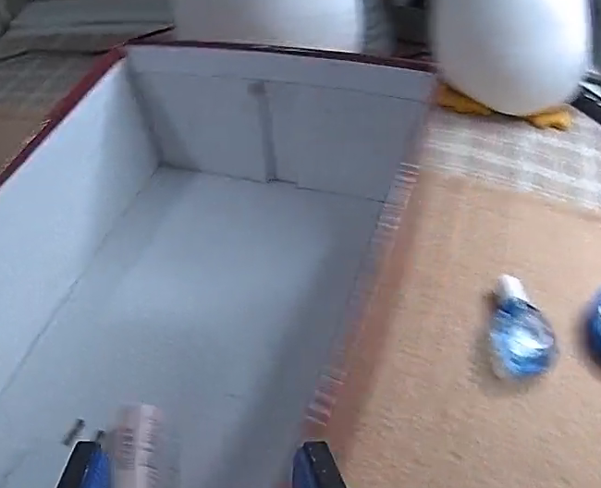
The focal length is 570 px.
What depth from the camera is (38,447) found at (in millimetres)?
256

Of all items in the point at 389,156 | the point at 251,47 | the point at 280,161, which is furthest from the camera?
the point at 280,161

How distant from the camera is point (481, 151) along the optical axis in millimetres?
396

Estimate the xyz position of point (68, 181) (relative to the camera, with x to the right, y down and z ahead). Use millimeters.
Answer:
(-130, -38, 304)

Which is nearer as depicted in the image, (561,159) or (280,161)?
(280,161)

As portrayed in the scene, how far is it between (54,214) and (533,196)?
0.990 feet

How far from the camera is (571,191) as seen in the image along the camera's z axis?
0.365 meters

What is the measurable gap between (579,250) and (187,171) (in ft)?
0.871

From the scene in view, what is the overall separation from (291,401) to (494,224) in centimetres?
17.1

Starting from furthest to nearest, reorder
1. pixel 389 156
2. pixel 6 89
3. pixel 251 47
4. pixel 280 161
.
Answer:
pixel 6 89, pixel 280 161, pixel 389 156, pixel 251 47

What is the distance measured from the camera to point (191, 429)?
0.864 ft

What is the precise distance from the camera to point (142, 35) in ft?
1.818

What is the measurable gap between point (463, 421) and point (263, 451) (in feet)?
0.322

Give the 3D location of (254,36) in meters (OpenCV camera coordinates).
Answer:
(-0.029, -0.152, 0.398)

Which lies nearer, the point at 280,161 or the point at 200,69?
the point at 200,69

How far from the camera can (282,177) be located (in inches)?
14.51

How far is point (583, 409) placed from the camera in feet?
0.846

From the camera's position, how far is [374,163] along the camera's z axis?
33.9cm

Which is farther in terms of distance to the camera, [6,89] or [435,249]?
[6,89]

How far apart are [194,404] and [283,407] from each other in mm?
45

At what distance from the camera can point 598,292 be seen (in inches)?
12.02

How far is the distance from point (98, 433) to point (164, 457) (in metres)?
0.036

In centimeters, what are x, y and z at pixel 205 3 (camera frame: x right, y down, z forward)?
(-6.6, -18.6, 40.6)
